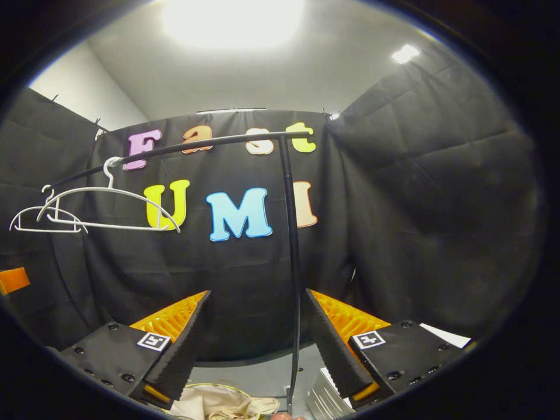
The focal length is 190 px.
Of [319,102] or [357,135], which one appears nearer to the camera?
[357,135]

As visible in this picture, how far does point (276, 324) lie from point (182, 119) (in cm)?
167.5

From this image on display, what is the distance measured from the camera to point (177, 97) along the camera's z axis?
190.4 cm

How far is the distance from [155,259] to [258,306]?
647 millimetres

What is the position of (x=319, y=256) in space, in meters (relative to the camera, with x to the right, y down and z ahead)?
(0.239, 0.313, 1.061)

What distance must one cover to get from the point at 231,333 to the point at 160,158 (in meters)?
1.307

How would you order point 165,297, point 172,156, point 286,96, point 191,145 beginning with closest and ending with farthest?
point 191,145
point 165,297
point 172,156
point 286,96

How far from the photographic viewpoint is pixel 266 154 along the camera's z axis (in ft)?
3.635

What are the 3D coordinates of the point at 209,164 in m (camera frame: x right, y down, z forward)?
(-0.413, -0.312, 1.018)

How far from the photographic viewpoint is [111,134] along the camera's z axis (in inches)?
34.83

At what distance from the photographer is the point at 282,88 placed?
2236 mm

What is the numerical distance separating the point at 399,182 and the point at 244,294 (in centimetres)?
101.9

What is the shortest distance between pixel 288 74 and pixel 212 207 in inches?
95.99

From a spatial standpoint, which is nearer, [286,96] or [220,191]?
[220,191]

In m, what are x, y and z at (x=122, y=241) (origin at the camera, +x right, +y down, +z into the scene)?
(-0.866, 0.199, 0.749)

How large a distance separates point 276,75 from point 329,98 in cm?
103.8

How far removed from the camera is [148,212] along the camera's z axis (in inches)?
34.43

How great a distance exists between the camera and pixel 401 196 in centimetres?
72.2

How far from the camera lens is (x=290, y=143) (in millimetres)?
1148

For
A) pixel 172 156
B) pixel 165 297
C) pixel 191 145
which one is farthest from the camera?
pixel 172 156

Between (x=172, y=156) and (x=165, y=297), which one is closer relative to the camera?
(x=165, y=297)

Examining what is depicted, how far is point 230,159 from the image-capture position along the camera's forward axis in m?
1.053

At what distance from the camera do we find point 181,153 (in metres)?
0.999
